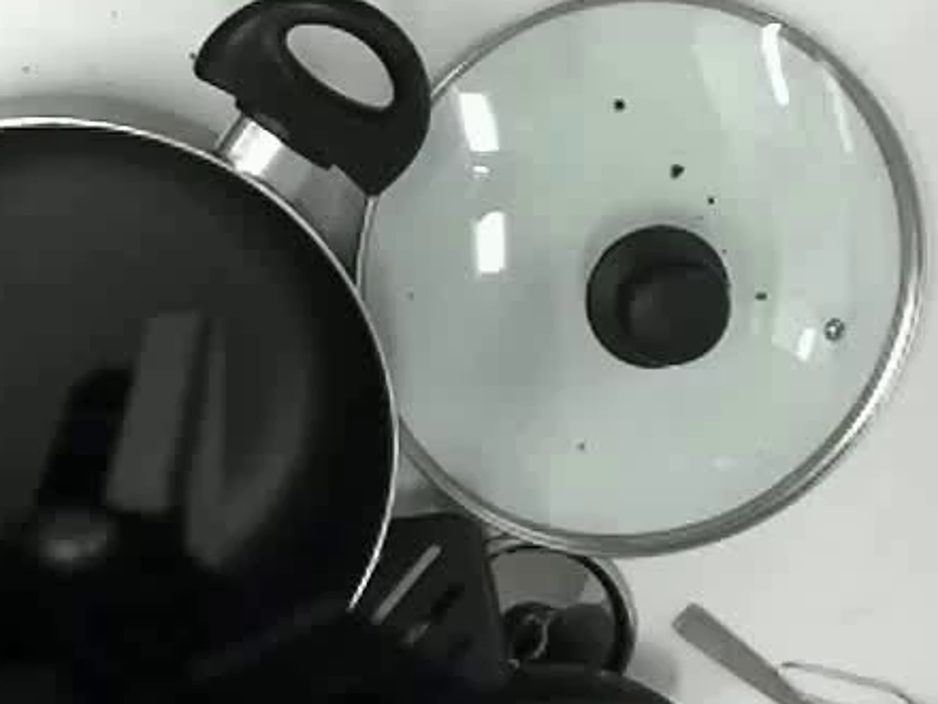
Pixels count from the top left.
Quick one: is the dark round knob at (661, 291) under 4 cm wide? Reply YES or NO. NO
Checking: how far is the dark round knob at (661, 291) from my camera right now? 65.2 cm
